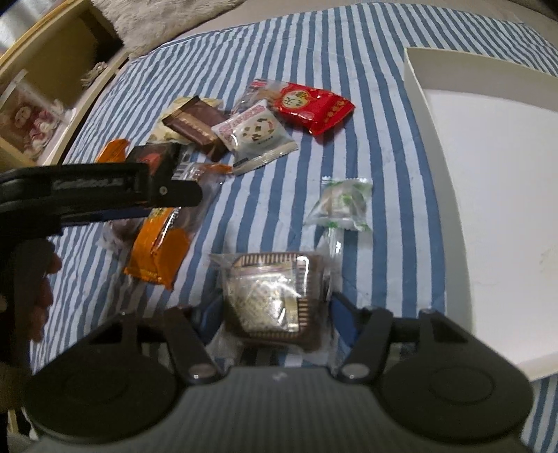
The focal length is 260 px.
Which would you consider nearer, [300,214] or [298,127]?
[300,214]

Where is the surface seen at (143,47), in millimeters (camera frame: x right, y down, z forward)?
(-369, -509, 486)

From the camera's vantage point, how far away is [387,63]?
9.78 inches

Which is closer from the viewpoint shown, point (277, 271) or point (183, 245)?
point (277, 271)

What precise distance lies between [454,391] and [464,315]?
88mm

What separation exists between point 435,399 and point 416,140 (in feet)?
0.713

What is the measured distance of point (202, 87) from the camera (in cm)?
33.7

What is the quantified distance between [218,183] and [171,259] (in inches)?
3.47

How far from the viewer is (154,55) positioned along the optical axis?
409 millimetres

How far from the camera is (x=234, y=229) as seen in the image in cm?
21.7

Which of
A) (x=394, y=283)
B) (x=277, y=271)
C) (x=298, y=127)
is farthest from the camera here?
(x=298, y=127)

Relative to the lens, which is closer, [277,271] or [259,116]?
[277,271]

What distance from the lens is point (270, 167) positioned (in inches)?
9.33

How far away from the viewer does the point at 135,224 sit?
242 millimetres

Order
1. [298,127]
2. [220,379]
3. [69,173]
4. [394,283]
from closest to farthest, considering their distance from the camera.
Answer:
[220,379] < [69,173] < [394,283] < [298,127]

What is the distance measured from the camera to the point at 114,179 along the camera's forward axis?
0.108m

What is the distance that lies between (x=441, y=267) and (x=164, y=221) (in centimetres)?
22.2

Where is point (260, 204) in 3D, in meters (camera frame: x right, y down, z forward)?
(-0.017, -0.027, 0.222)

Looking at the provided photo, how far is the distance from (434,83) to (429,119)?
0.110m

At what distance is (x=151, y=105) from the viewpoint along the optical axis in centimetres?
35.4

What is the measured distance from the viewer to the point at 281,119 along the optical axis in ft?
0.792

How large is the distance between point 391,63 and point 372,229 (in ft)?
0.760

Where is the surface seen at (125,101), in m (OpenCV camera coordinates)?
(-0.295, -0.257, 0.381)
